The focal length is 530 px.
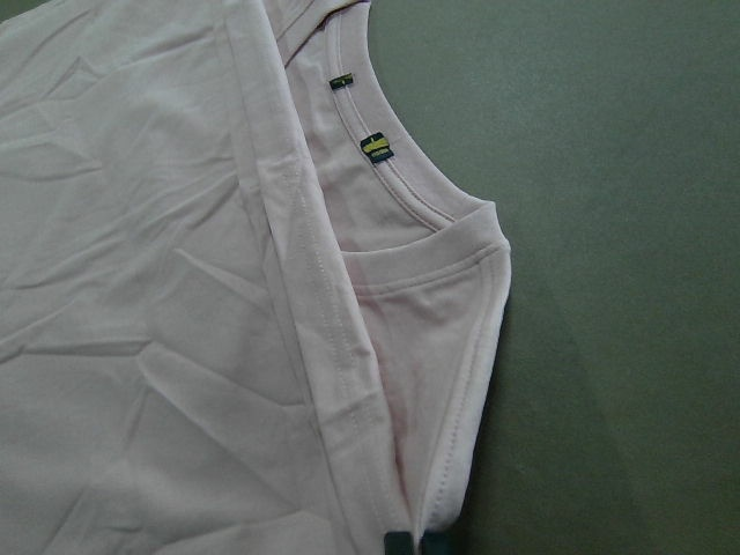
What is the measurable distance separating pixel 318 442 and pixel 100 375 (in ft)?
0.379

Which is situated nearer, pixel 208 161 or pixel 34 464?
pixel 34 464

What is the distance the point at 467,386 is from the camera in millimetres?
184

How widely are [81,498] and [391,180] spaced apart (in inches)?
7.55

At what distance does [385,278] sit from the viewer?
0.745 feet

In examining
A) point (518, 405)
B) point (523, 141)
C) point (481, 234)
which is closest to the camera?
point (518, 405)

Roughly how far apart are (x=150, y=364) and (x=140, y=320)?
0.078ft

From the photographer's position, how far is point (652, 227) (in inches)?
8.31

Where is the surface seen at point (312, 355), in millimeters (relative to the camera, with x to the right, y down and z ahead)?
(-23, 31, 207)

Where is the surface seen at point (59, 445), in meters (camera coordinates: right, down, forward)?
(-0.140, 0.076, 0.239)

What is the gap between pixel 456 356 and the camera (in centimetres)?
20.0

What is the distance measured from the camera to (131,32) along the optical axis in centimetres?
34.5

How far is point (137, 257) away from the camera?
269 millimetres

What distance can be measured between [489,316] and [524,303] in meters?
0.018

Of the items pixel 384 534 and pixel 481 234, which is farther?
pixel 481 234

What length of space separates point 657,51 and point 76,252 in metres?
0.300

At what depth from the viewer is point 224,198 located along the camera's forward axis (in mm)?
269

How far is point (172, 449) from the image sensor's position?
0.737 feet

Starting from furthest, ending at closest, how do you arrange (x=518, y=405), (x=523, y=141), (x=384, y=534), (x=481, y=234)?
(x=523, y=141) → (x=481, y=234) → (x=518, y=405) → (x=384, y=534)

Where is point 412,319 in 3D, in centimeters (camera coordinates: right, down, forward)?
(1.7, 1.8, 21.7)

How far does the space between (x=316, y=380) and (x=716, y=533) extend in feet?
0.461

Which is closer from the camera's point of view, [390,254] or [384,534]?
[384,534]

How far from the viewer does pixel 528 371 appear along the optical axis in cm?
20.0
